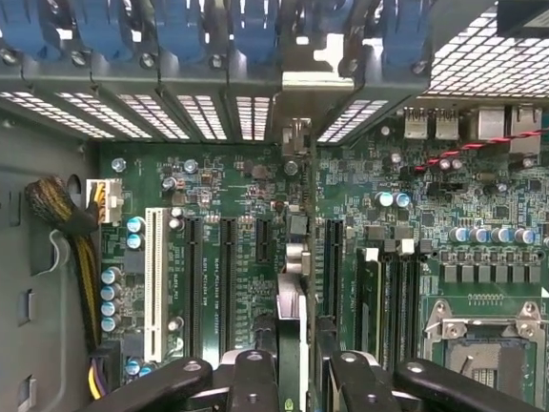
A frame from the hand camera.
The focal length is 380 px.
What's the camera's distance to the gpu at (291,329)? Reply in plain English.
Roughly 134 mm.

So how far away from us is the CPU socket at (484,339) in this picture? Reply in plain English.
Its depth is about 225 mm.

The surface at (29,218) or the surface at (150,228), farther from camera? Reply in plain English.
I'd go with the surface at (150,228).

Give me the range from the camera to the surface at (95,256). Reply in plain English.
Close to 205 mm.

Is the surface at (269,371) farther from the camera than the surface at (507,283)?
no

Order the surface at (193,185) and the surface at (21,246) by distance to the camera: which is closest? Reply in plain English.
the surface at (21,246)

